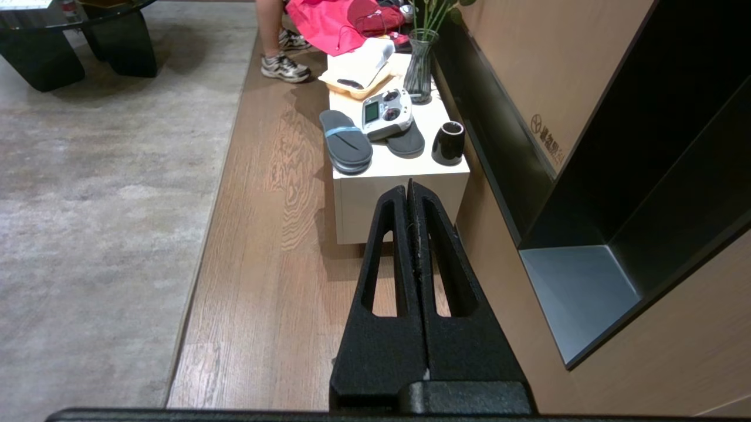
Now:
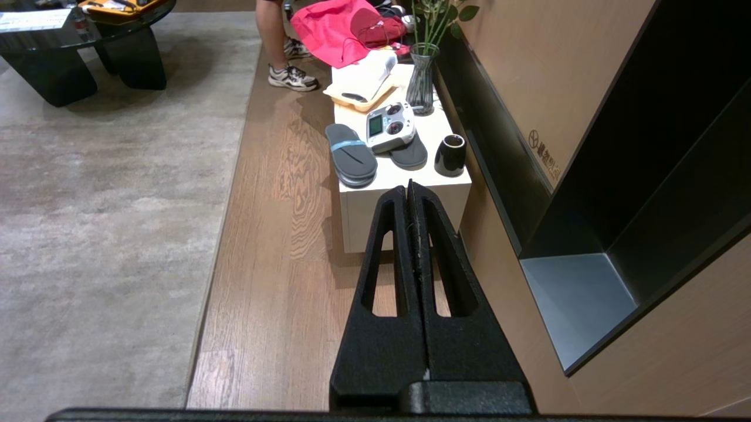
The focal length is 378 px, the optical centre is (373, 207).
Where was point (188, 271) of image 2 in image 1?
[174, 261]
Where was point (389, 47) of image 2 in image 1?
[387, 36]
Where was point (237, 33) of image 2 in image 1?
[231, 23]
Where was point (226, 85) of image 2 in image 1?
[219, 74]
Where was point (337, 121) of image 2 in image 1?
[331, 107]
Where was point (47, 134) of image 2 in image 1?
[30, 119]
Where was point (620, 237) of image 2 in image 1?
[622, 228]
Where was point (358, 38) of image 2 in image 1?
[354, 27]
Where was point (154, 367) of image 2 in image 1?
[135, 359]
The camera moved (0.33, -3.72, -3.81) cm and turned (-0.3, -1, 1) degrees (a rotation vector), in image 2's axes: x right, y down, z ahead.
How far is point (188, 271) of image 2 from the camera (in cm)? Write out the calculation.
Same point in image 1: (174, 261)
Lens distortion: small
Without the rotation = (174, 261) rotated by (0.3, 1, -1) degrees = (183, 262)
Parallax in y = 262 − 271 = -9 px, too small to triangulate
Estimated depth ≈ 130.9 cm
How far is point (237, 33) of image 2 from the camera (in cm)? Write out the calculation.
Same point in image 1: (231, 23)
Lens distortion: small
Without the rotation = (231, 23) rotated by (0.3, 1, -1) degrees = (235, 24)
Parallax in y = 24 − 33 = -9 px, too small to triangulate
Estimated depth ≈ 253.9 cm
